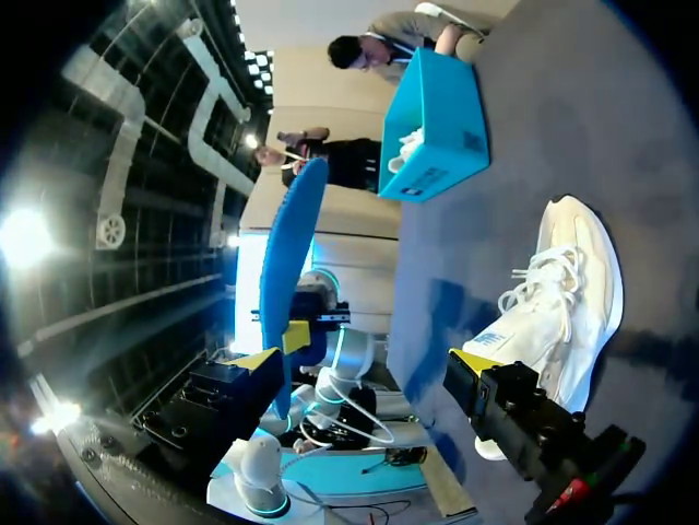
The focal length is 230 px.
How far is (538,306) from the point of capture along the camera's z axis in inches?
5.85

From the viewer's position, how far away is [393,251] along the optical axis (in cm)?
205.1

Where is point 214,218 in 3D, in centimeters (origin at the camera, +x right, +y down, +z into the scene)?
(-349.6, -118.0, 442.5)

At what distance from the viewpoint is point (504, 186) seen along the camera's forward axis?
0.324 metres

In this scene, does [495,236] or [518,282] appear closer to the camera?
[518,282]

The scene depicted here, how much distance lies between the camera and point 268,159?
1.685 m

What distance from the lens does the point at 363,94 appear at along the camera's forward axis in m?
1.932

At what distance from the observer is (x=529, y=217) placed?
271 mm

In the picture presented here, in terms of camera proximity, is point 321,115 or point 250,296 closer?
point 250,296

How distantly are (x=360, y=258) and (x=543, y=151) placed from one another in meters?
1.810

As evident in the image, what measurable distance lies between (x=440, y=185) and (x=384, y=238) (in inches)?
59.91

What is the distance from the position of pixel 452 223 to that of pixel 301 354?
0.427m

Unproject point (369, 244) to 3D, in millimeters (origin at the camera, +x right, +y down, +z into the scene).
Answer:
(40, -216, 2012)

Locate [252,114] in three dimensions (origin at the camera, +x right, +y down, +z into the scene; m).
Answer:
(-2.890, -3.978, 4.411)

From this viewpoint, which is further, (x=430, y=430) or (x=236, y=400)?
(x=430, y=430)

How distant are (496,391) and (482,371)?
0.016 meters

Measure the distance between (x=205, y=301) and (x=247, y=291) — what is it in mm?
3959

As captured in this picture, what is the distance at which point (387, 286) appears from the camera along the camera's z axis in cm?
207.3

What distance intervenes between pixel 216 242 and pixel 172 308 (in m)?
2.003

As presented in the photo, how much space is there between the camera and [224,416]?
0.166 ft

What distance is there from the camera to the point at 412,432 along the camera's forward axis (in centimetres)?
106.5

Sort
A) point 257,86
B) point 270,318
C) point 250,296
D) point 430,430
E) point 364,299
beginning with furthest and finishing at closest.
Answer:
point 257,86
point 364,299
point 250,296
point 430,430
point 270,318

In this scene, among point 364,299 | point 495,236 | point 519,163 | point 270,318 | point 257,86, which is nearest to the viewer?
point 270,318
